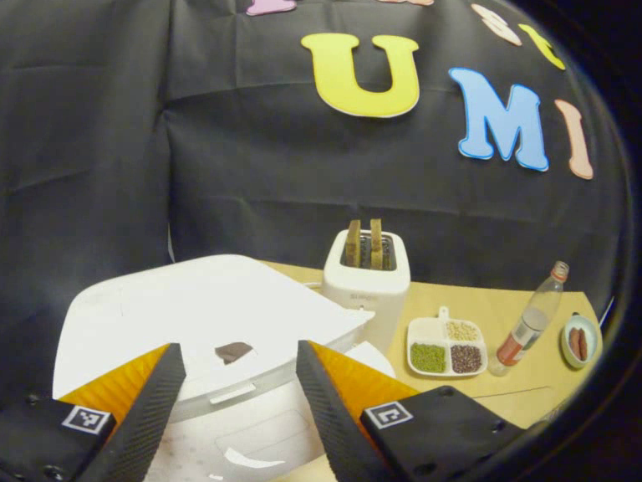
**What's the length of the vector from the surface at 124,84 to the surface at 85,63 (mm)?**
The real-world distance between the surface at 124,84 and the surface at 85,63 is approximately 175 millimeters.

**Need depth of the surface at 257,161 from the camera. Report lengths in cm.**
Along the camera's viewing axis, the surface at 257,161 is 72.3 centimeters out.

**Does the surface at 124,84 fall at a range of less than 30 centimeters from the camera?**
no

